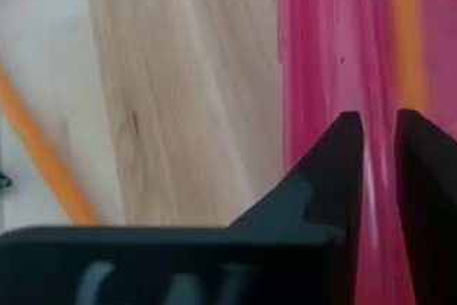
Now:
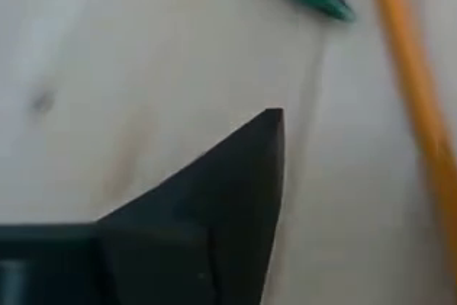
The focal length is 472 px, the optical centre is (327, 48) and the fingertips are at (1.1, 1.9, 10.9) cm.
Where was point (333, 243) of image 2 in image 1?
out of view
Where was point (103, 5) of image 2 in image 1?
out of view
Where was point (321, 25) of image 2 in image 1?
[1, 195]
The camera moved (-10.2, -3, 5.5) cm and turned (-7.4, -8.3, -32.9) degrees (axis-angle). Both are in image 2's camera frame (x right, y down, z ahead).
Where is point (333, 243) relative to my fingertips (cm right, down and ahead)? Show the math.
In image 1: out of view, so can't triangulate
Depth by eye ≈ 11.8 cm
Right of the camera = (x - centre x) · depth / focal length = (333 - 327) · 11.8 / 472 = 0.2 cm
Down from the camera = (y - centre y) · depth / focal length = (243 - 48) · 11.8 / 472 = 4.9 cm
Offset = (right, down, depth) - fingertips = (0.2, 4.9, 11.8) - (1.1, 1.9, 10.9) = (-0.9, 3.0, 0.9) cm
Between the fingers? no
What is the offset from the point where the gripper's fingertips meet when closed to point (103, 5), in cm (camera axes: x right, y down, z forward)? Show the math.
In image 1: out of view, so can't triangulate
Depth by eye ≈ 14.7 cm
Right of the camera = (x - centre x) · depth / focal length = (103 - 327) · 14.7 / 472 = -7.0 cm
Down from the camera = (y - centre y) · depth / focal length = (5 - 48) · 14.7 / 472 = -1.3 cm
Offset = (right, down, depth) - fingertips = (-7.0, -1.3, 14.7) - (1.1, 1.9, 10.9) = (-8.1, -3.2, 3.8) cm
Between the fingers? no
